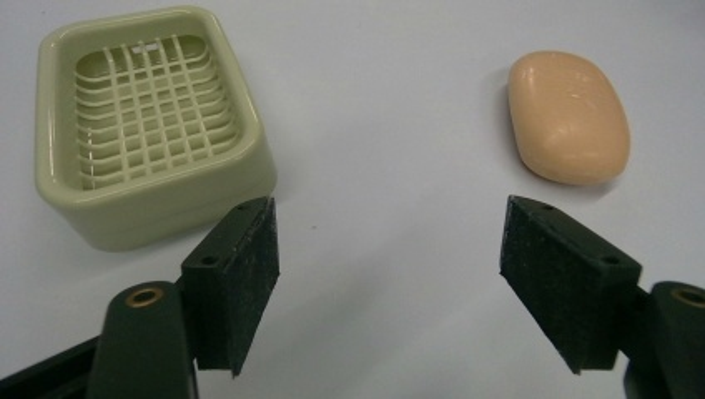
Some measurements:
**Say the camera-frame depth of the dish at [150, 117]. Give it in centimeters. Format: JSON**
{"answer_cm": 17.1}

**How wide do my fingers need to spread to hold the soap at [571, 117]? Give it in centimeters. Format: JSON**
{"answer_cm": 5.5}

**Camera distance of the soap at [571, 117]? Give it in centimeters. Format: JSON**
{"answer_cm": 17.6}

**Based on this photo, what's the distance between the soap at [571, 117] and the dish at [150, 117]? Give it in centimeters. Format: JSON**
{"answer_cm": 20.4}

